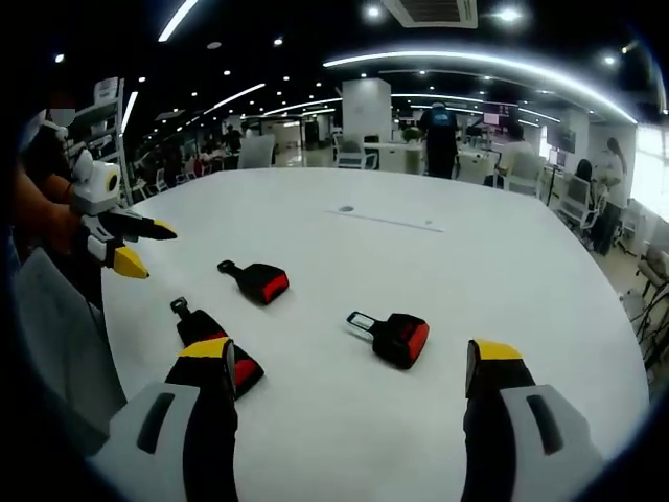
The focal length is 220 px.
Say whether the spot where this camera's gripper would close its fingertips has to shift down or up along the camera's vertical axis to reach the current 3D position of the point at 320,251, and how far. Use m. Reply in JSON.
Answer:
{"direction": "up", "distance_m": 0.053}

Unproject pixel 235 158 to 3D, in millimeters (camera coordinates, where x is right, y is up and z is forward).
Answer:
(-2328, 1933, 4186)

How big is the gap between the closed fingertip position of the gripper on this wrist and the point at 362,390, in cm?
8.2

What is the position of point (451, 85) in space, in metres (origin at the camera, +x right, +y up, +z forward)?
(2.713, 4.009, 3.902)

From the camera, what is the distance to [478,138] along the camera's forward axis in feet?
10.329

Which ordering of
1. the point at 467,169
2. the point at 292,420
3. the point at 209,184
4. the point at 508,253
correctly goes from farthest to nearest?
1. the point at 467,169
2. the point at 209,184
3. the point at 508,253
4. the point at 292,420

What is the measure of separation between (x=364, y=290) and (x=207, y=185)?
4.051 feet

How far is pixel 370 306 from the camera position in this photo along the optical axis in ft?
0.882

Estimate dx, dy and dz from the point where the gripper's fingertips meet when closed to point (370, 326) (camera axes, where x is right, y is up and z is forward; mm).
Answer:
(27, -25, 101)

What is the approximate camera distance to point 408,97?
15.593ft

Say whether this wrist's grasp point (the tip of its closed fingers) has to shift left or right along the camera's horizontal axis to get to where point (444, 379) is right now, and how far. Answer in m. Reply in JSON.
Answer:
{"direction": "right", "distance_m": 0.095}

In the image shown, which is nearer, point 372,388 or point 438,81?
point 372,388

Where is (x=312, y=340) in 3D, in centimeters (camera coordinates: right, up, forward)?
(-3.2, -10.2, 22.4)

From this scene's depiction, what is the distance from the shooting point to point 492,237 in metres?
0.422

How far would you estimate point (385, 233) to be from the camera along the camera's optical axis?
1.495ft

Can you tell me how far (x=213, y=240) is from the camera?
1.513 ft

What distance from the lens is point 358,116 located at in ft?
14.901

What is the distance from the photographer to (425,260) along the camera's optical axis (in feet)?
1.167

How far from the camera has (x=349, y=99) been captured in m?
4.406

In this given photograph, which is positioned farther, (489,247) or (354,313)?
(489,247)

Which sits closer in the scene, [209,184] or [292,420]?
[292,420]

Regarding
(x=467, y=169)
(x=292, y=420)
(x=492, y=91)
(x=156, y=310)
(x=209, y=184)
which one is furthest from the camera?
(x=492, y=91)

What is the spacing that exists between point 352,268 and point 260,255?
0.572 ft

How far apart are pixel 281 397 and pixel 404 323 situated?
0.139 m

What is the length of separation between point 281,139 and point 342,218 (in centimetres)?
594.7

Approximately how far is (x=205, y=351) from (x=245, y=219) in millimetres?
541

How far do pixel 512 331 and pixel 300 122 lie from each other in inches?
259.87
